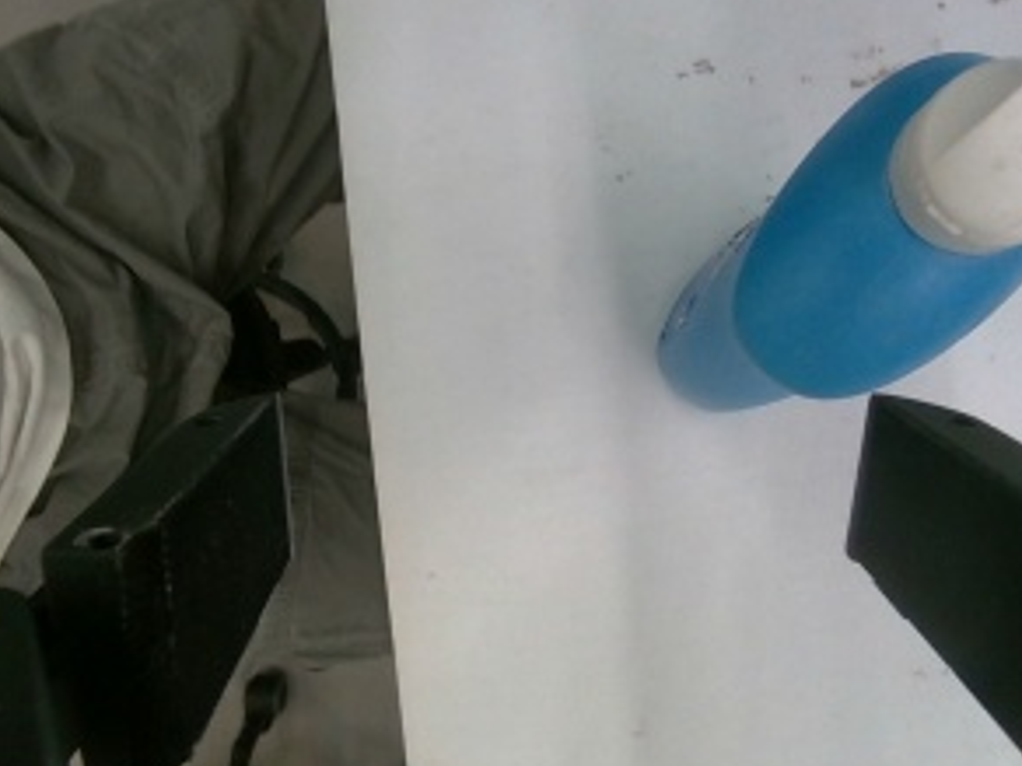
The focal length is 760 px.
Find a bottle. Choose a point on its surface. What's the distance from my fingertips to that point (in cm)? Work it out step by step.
Where the fingertips would meet: pixel (559, 439), depth ≈ 11.2 cm
Bottle: pixel (936, 194), depth ≈ 13.6 cm
Ahead = object depth - fingertip depth = 13.6 - 11.2 = 2.4 cm
Right of the fingertips ≈ 7.0 cm
Down from the fingertips ≈ -4.3 cm
Straight-line distance = √(ahead² + right² + down²) = √(2.4² + 7.0² + (-4.3)²) = 8.6 cm
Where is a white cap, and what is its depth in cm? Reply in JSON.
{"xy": [1002, 141], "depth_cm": 12.7}
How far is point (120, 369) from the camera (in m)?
0.45
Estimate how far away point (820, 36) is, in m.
0.32
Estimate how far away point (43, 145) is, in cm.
42.9
